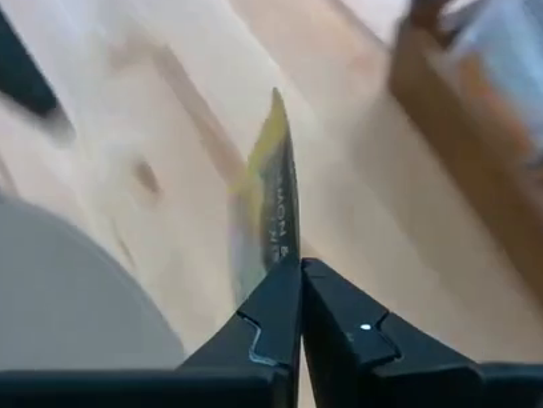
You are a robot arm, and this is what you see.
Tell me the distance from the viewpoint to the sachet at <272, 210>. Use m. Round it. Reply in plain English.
Close to 0.13 m.

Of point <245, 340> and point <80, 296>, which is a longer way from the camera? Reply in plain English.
Point <80, 296>, by depth.

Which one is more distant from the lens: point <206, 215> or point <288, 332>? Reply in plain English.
Point <206, 215> is the farther one.

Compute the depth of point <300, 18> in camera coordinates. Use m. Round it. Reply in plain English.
Around 0.25 m.

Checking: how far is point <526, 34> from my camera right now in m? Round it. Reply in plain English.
Approximately 0.16 m.

